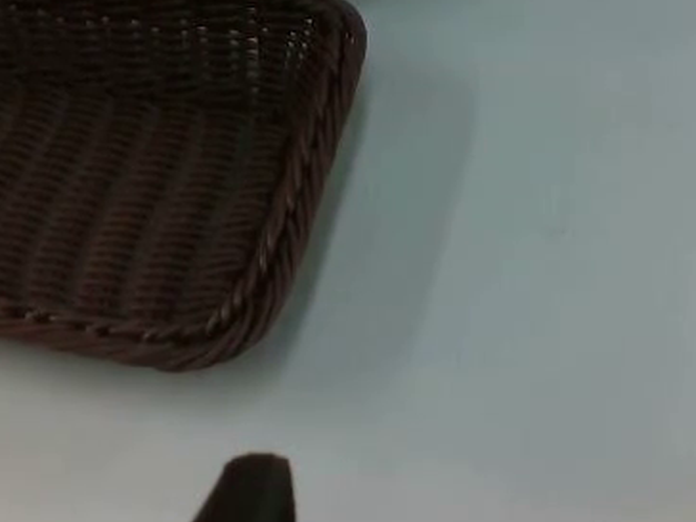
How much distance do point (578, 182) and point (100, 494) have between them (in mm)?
236

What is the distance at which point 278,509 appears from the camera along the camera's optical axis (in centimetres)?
10.2

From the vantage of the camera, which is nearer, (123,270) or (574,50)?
(123,270)

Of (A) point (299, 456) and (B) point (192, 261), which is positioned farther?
(B) point (192, 261)

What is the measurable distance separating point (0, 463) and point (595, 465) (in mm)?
218

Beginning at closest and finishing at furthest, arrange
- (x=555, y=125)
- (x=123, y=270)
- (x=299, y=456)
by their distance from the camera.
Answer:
(x=299, y=456) → (x=123, y=270) → (x=555, y=125)

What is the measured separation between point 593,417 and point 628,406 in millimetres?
14

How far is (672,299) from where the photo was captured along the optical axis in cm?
46.4

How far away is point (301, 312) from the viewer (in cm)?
47.1

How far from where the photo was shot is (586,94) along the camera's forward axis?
0.537m

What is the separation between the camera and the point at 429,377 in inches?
17.67

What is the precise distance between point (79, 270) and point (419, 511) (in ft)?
0.556

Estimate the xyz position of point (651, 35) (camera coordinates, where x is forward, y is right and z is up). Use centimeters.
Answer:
(55.9, 14.6, 10.9)

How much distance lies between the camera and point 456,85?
546mm

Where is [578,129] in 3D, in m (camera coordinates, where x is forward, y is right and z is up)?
(0.524, 0.104, 0.060)

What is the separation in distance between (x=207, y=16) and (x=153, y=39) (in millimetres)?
30

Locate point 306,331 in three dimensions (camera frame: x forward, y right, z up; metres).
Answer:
(0.465, -0.016, -0.028)

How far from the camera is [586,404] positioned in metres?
0.437

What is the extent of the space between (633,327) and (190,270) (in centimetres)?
17.7

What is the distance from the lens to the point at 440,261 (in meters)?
0.483

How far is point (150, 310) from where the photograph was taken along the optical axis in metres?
0.459

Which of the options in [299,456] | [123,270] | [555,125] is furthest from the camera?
[555,125]

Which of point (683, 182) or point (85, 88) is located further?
point (85, 88)
